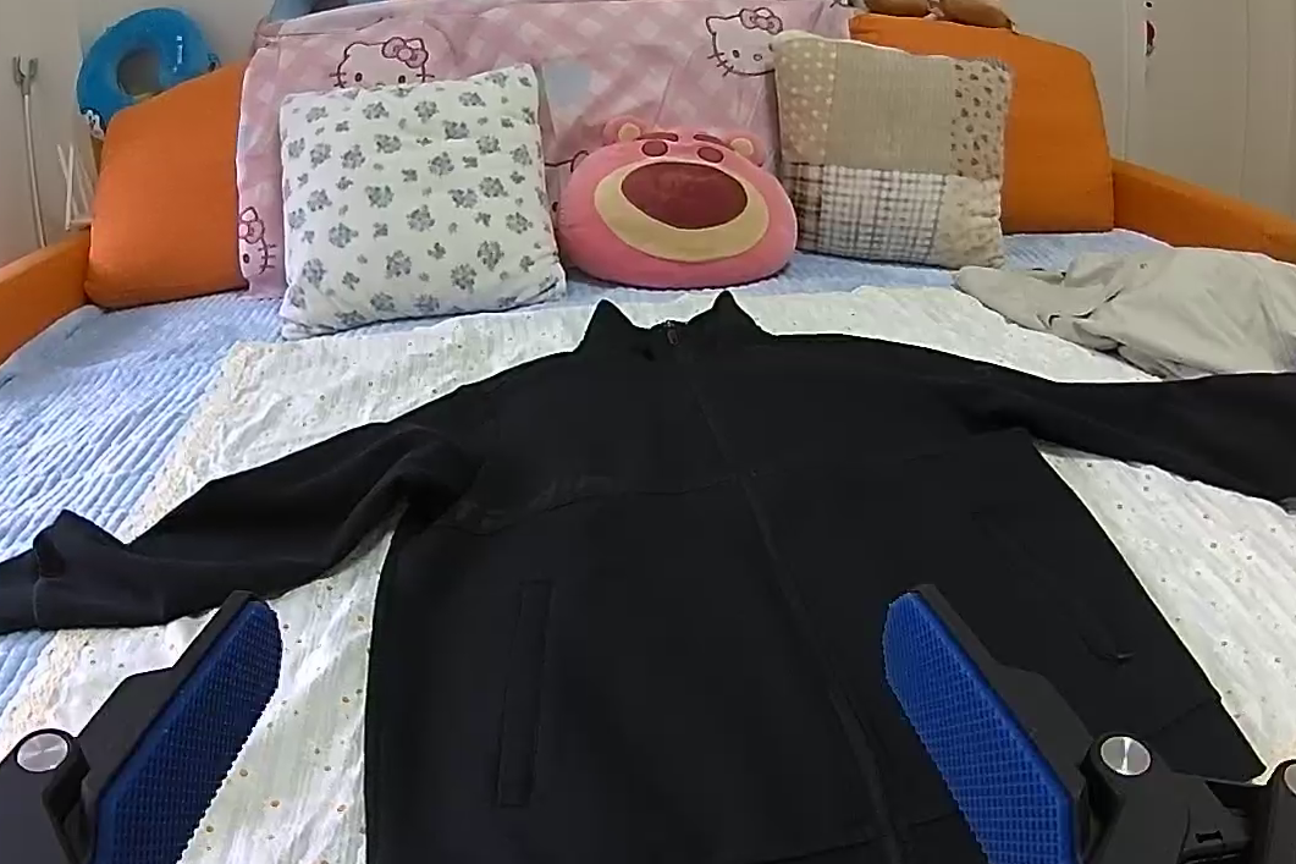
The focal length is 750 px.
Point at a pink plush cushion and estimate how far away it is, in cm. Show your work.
Location: (660, 207)
Edge pixels: (563, 195), (796, 222)
Size in the image = √((796 - 563)² + (222 - 195)²) = 235 px
Real size ≈ 35.2 cm
Depth = focal length × real size / size in the image = 750 × 35.2 / 235 = 112.3 cm
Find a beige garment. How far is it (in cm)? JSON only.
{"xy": [1175, 312], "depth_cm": 64.3}
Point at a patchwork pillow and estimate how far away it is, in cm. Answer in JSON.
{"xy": [889, 141], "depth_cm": 105.5}
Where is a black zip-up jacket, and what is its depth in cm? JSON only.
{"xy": [645, 770], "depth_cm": 34.4}
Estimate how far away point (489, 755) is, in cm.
36.6
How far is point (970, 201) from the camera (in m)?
1.05
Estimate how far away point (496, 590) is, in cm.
48.5
